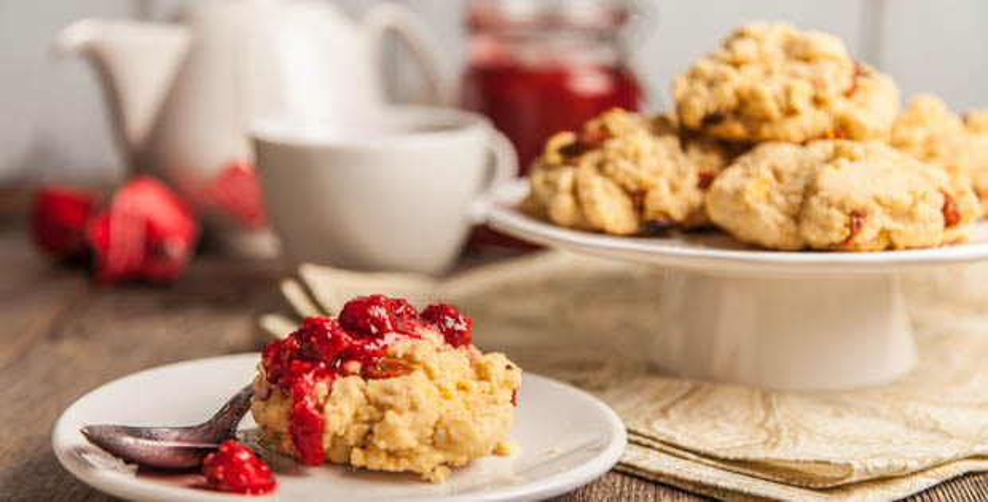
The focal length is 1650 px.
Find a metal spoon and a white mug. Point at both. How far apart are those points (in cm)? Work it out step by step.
Metal spoon: at (171, 437), depth ≈ 47.7 cm
White mug: at (381, 184), depth ≈ 68.6 cm
Offset across the image ≈ 9.4 cm
Depth offset = 68.6 − 47.7 = 20.9 cm
Distance = √(offset across the image² + depth offset²) = √(9.4² + 20.9²) = 22.9 cm
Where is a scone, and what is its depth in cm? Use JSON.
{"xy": [384, 391], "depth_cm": 47.6}
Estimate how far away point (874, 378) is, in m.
0.58
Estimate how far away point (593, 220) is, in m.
0.56
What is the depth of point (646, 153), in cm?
57.0
